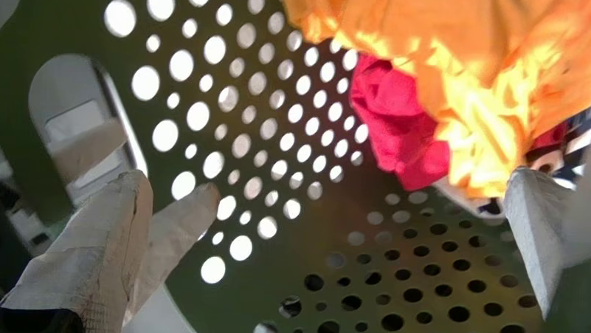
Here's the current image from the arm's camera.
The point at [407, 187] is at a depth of 42.2 centimeters.
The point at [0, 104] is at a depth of 23.8 centimeters.
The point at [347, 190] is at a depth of 45.6 centimeters.
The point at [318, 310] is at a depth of 38.3 centimeters.
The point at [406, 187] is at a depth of 42.3 centimeters.
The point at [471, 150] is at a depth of 37.5 centimeters.
